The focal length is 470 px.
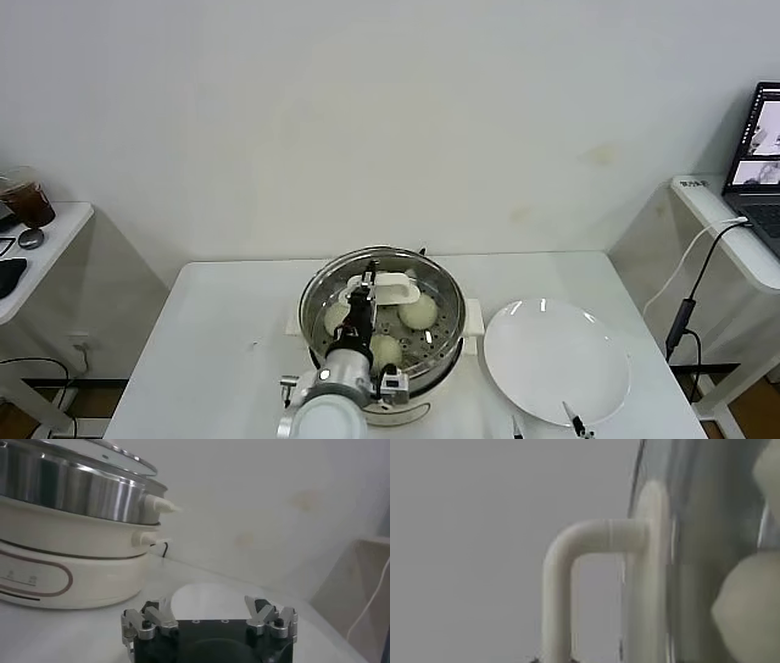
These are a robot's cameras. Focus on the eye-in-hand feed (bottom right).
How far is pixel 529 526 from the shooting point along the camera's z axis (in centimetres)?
51.1

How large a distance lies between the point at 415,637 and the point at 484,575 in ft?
0.32

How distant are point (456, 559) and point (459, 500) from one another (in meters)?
0.06

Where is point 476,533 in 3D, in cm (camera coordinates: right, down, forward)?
(-11.8, -1.8, 50.0)

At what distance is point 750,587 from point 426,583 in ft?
1.07

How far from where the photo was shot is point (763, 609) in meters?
0.30

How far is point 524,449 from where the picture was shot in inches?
20.45

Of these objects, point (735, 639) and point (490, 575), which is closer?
point (735, 639)

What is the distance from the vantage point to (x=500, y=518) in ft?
1.66

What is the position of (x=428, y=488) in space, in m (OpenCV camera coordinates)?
(-0.170, -0.068, 0.496)

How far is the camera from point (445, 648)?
19.00 inches

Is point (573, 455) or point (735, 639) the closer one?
point (735, 639)

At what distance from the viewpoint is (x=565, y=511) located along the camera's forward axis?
1.702ft

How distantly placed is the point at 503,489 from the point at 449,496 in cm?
5.9

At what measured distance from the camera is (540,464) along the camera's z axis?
0.52 metres

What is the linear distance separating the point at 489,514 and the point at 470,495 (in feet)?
0.09

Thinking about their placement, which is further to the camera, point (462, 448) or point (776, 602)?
point (462, 448)

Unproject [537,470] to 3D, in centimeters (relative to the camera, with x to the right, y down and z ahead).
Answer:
(-5.3, -8.8, 51.9)

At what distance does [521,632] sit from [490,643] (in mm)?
35

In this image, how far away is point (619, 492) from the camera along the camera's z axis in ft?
1.74

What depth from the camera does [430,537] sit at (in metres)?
0.49
